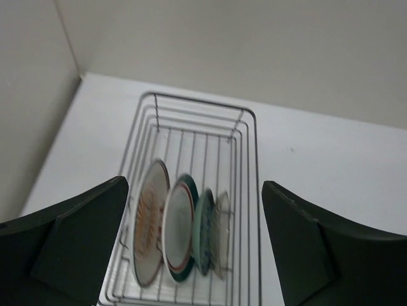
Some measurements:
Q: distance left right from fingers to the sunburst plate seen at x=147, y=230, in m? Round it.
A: Left: 0.08 m
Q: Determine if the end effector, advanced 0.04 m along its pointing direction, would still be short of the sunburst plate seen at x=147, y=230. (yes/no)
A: Yes
